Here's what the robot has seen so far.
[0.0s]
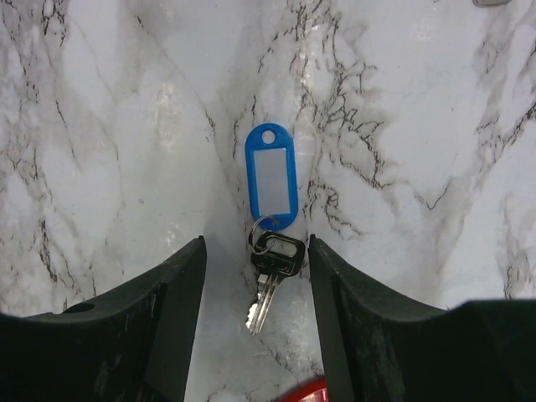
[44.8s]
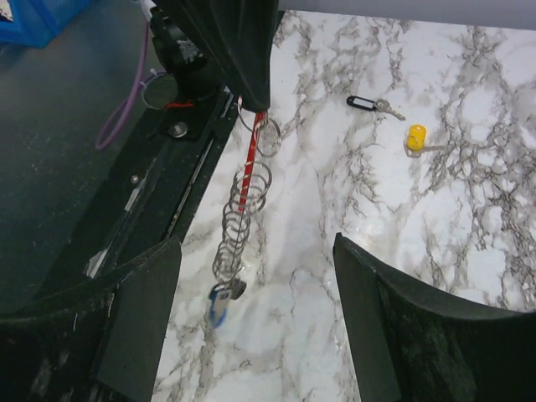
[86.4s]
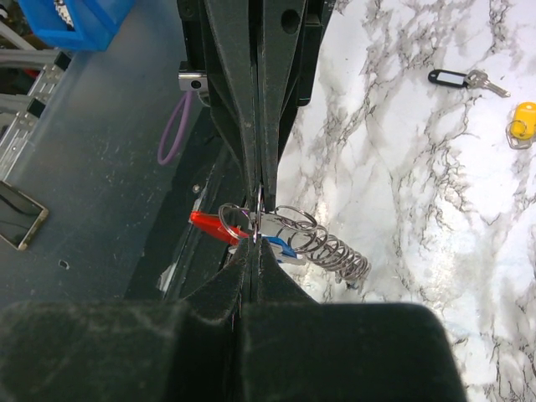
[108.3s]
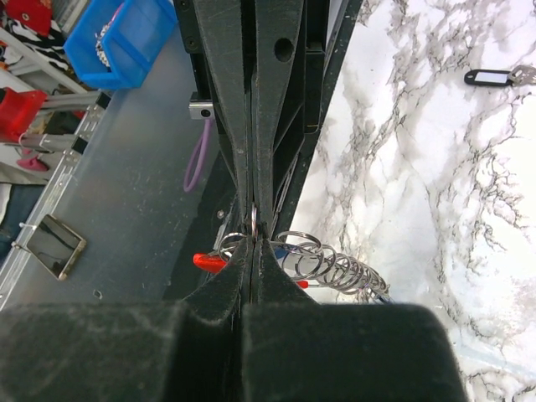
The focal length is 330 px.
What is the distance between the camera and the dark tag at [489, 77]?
Approximately 35.7 centimeters.

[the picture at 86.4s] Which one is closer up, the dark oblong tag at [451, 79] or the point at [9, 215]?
the dark oblong tag at [451, 79]

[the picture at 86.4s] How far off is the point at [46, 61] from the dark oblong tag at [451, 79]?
Approximately 75.8 centimeters.

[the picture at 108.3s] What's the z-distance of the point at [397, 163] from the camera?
I'd estimate 37.1 centimeters.

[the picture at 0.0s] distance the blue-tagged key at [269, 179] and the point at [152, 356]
~9.1 centimeters

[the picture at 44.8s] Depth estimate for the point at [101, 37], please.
65.1 centimeters, roughly.

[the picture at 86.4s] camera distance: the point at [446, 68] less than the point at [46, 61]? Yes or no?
yes

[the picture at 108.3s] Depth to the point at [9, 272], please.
The camera is 65.1 centimeters from the point at [9, 272].

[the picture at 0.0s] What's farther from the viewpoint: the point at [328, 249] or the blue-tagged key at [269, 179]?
I think the blue-tagged key at [269, 179].

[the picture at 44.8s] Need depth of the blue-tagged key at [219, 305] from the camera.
The depth is 38.0 centimeters.

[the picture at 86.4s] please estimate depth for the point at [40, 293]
49.7 centimeters or so.

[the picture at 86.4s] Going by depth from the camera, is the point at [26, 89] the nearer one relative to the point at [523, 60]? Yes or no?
no

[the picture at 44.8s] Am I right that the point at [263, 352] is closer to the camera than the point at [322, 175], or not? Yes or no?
yes

